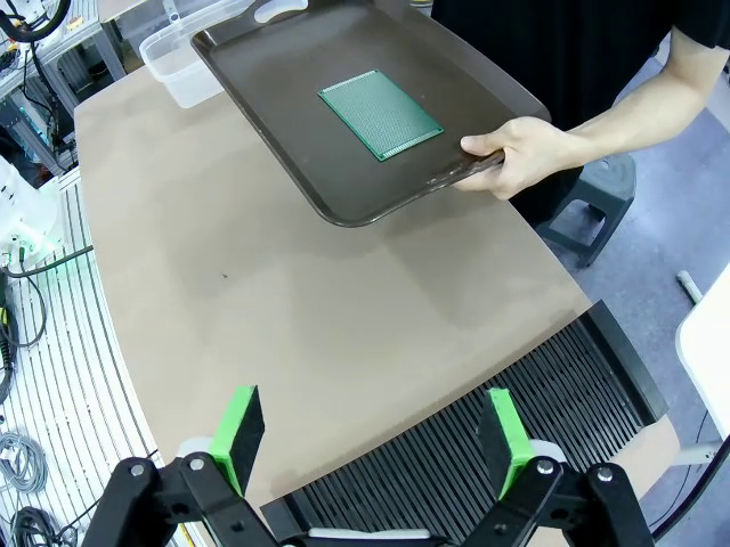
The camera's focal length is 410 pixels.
Which is the closer of the two, the point at (80, 201) or the point at (232, 259)?
The point at (232, 259).
How far away from the viewer does the point at (315, 120) sit? A rough figure will do.
425 mm.
Need the farther of the point at (99, 64) and the point at (703, 231) from the camera.
The point at (99, 64).
How far away from the viewer does the point at (551, 368) sit? A rough figure will do.
467 mm.
distance camera the point at (587, 106)
A rough figure will do.
491 mm.
